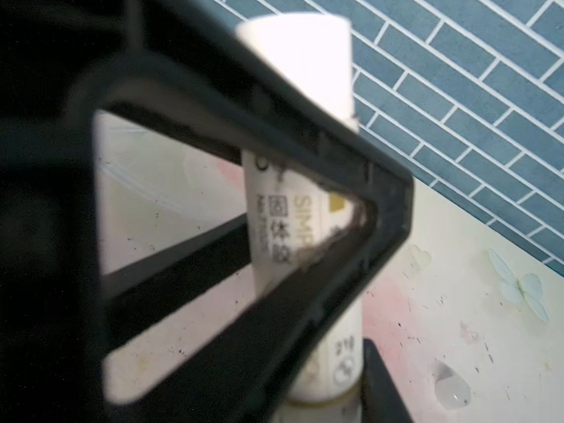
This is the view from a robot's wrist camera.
> Give me the fingertip distance to the white glue stick tube at pixel (302, 42).
A: 0.03 metres B: 0.04 metres C: 0.08 metres D: 0.14 metres
C: 0.08 metres
